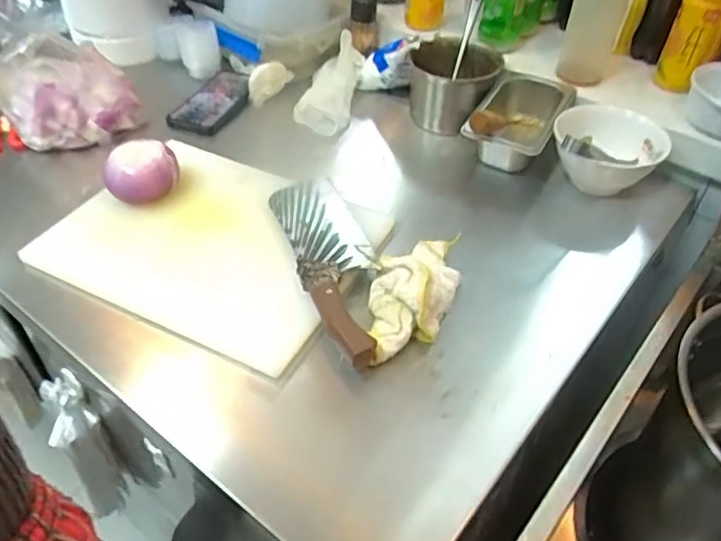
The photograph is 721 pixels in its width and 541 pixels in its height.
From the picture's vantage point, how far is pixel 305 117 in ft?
3.136

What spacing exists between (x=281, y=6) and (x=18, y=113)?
498 mm

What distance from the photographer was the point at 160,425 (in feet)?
1.878

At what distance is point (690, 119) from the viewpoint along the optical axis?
2.620ft

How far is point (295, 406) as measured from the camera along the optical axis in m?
0.588

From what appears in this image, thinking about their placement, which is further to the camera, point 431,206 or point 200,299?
point 431,206

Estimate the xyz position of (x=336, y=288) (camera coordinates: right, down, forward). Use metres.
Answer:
(-0.025, 0.020, 0.658)

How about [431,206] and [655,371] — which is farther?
[431,206]

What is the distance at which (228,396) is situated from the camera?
59.7cm

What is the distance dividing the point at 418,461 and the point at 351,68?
67.8 cm

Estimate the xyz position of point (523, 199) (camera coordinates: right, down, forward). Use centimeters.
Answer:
(22.4, -9.8, 85.2)

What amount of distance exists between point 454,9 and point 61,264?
0.816m

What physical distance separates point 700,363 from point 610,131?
32.4cm

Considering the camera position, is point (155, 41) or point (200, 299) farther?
point (155, 41)

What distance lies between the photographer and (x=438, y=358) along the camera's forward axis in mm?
629

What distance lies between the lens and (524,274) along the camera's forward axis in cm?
70.6

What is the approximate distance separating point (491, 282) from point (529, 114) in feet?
1.064

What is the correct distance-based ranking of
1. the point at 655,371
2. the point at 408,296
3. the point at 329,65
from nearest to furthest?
the point at 408,296 < the point at 655,371 < the point at 329,65

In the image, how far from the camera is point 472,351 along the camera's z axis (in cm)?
62.9

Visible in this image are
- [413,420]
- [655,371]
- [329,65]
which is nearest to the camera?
[413,420]

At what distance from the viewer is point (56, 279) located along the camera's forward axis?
68.7cm

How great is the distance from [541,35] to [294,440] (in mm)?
732

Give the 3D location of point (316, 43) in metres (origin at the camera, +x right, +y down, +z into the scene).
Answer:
(-0.075, -0.387, 1.057)
